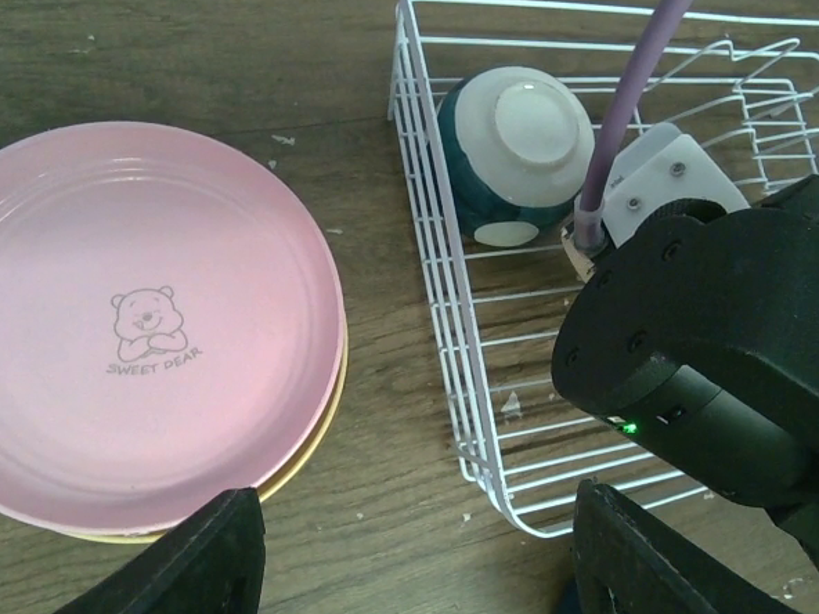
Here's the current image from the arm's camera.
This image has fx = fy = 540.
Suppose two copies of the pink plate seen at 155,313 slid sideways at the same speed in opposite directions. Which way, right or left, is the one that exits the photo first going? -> left
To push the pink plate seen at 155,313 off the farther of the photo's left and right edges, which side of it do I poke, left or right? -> left
